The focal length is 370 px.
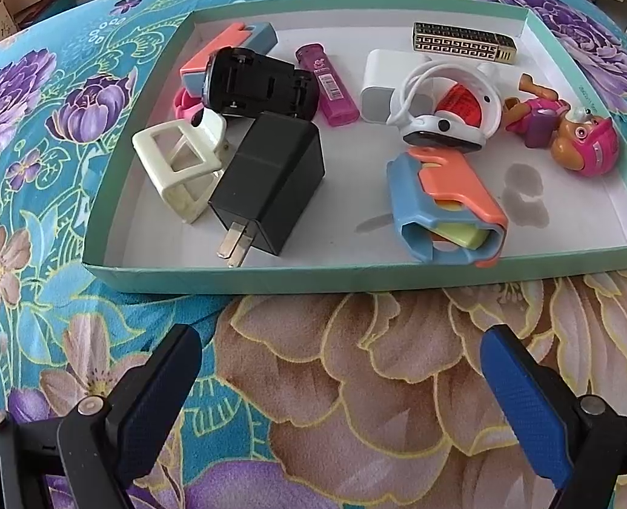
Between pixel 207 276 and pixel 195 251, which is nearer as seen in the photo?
pixel 207 276

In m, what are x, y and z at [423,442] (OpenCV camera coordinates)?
(0.043, 0.076, 0.131)

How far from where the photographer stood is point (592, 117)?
15.6 centimetres

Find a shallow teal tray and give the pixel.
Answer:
(280, 280)

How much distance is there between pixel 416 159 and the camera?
0.162 metres

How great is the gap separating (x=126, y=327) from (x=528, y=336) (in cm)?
18.8

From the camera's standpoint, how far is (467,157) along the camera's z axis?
189 millimetres

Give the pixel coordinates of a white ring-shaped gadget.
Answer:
(446, 108)

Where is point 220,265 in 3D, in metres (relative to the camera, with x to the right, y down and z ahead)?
(-0.045, 0.006, 0.175)

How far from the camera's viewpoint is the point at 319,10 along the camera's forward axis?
250mm

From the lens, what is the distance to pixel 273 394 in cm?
14.5

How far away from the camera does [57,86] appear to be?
0.885 ft

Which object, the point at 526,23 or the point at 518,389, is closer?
the point at 518,389

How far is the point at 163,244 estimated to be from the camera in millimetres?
182

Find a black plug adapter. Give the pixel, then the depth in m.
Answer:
[274,180], 0.146 m

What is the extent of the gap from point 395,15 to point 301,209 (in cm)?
19.9

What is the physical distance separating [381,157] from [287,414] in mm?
137

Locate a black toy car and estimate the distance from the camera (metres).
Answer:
(258,83), 0.173 metres

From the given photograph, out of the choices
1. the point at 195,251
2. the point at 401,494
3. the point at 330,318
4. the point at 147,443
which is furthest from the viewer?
the point at 195,251

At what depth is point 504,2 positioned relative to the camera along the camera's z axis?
273 millimetres

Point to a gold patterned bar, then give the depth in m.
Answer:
(464, 44), 0.225 m

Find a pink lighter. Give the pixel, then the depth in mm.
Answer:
(331, 86), 208 mm

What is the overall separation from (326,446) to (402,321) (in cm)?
6.2
